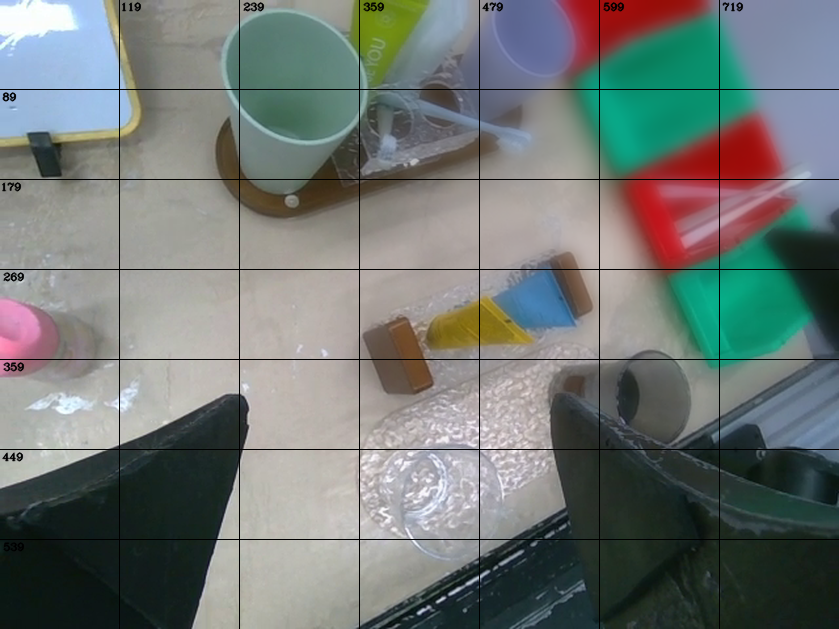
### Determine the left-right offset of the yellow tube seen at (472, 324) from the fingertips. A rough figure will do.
Looks like 42 mm to the right.

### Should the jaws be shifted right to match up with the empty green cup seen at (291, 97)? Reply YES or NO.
NO.

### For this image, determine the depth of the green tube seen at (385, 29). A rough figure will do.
340 mm, roughly.

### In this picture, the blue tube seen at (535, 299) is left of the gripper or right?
From what I can see, right.

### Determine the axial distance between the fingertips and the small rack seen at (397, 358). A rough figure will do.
163 mm along the approach axis.

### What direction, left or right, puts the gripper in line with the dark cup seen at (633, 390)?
Right for the dark cup seen at (633, 390).

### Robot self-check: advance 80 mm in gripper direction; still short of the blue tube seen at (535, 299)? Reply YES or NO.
YES.

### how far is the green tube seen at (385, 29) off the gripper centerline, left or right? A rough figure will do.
It comes to 18 mm to the left.

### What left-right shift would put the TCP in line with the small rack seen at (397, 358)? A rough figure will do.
Roughly 13 mm to the left for the small rack seen at (397, 358).

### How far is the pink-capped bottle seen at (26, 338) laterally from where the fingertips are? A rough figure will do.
Estimate: 201 mm to the left.

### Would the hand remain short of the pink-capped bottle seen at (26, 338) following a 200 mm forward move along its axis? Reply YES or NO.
NO.

